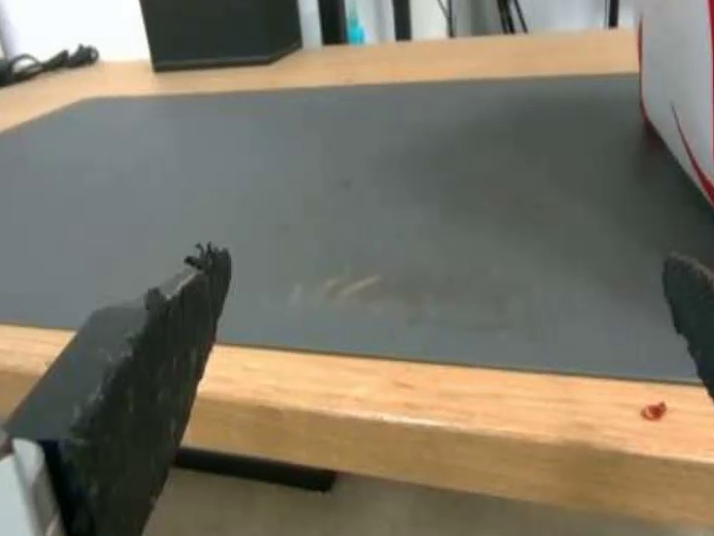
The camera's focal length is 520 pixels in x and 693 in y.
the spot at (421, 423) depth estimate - 0.18 meters
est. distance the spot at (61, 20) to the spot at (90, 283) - 0.88 meters
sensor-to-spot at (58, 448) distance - 0.07 meters
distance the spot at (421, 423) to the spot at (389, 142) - 0.26 meters
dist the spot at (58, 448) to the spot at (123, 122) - 0.58 meters
